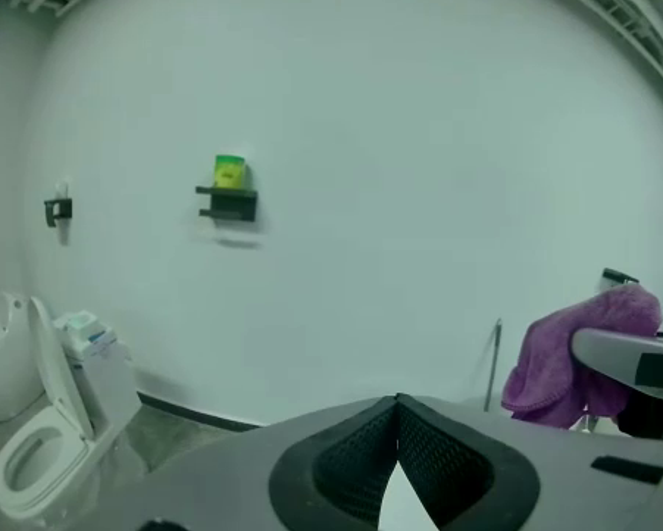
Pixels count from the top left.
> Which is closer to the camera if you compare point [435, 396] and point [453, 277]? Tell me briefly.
Going with point [453, 277].
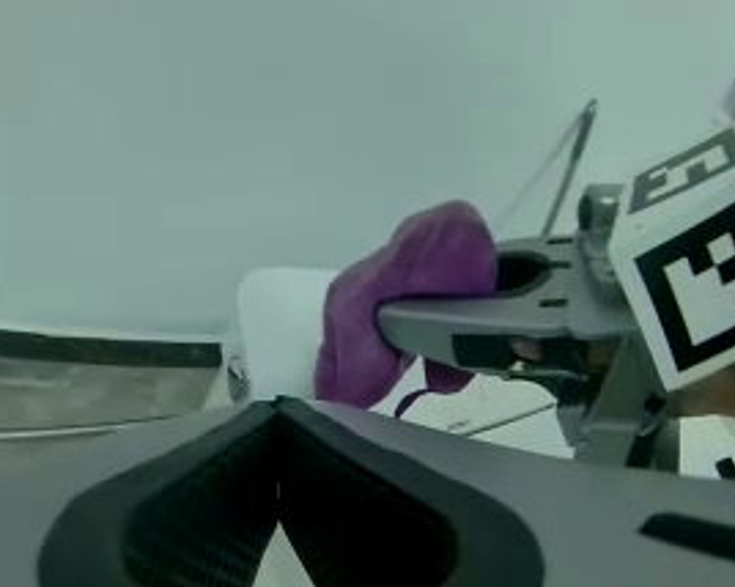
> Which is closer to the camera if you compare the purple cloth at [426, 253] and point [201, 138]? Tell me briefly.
Going with the purple cloth at [426, 253].
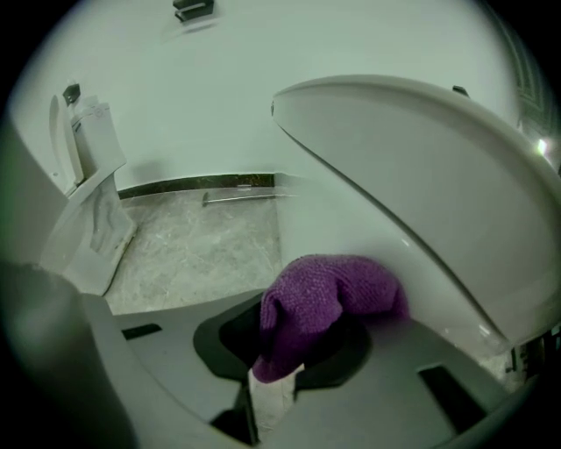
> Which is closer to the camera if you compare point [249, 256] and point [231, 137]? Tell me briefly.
Going with point [249, 256].
